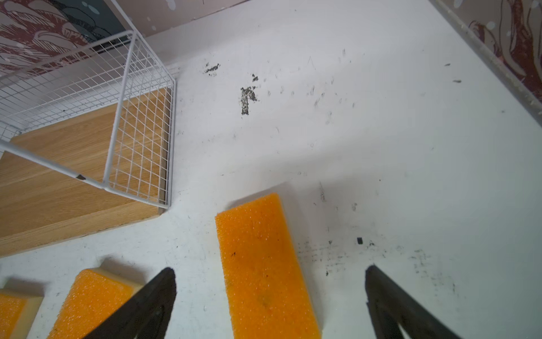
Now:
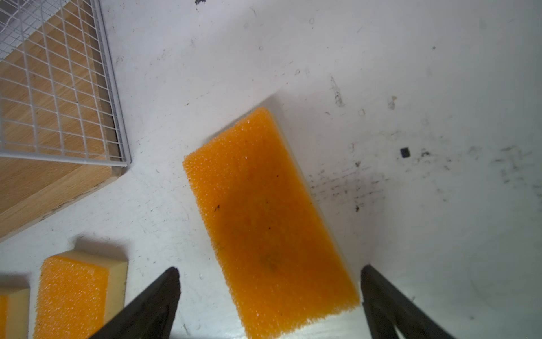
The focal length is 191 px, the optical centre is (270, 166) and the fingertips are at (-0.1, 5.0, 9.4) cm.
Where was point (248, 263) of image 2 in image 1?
[248, 299]
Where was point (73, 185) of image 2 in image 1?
[123, 214]
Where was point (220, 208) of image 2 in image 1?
[235, 254]
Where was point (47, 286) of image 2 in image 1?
[75, 294]
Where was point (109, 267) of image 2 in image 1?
[133, 287]
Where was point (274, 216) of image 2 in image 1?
[272, 268]
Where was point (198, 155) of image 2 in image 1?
[227, 214]
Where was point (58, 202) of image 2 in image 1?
[105, 226]
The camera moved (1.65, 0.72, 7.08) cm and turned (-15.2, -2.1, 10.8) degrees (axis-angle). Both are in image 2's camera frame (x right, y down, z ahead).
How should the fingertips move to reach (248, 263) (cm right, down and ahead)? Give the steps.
Same point in image 1: (248, 299)
Lens distortion: small, but non-square pixels can throw off triangulation
Estimated depth: about 11.0 cm
Right of the camera: about -1.3 cm
Down from the camera: about 5.2 cm
Offset = (right, down, depth) - fingertips = (-1.3, 5.2, 11.0) - (-0.1, 5.0, 9.4) = (-1.2, 0.2, 1.6) cm
If I closed now, would that point be between the fingertips? maybe
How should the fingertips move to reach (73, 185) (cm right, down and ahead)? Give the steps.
Same point in image 1: (123, 214)
Lens distortion: small
Without the rotation = (123, 214) rotated by (15.2, 2.1, -10.8) degrees = (146, 186)
Shift in x = 146 - 73 = 73 px
Pixels from centre = 146 - 270 = -124 px
Depth = (focal length * move right - pixels from centre * move ahead) / shift = (191 * 1.65 - (-124) * 7.08) / 73 = (315.15 - (-877.92)) / 73 = 1193.07 / 73 = 16.3 cm
Right of the camera = (x - centre x) * depth / focal length = (73 - 270) * 16.3 / 191 = -16.8 cm
Down from the camera = (y - centre y) * depth / focal length = (185 - 166) * 16.3 / 191 = 1.6 cm
Offset = (right, down, depth) - fingertips = (-16.8, 1.6, 16.3) - (-0.1, 5.0, 9.4) = (-16.7, -3.4, 6.9) cm
If I closed now, would that point be between the fingertips? no
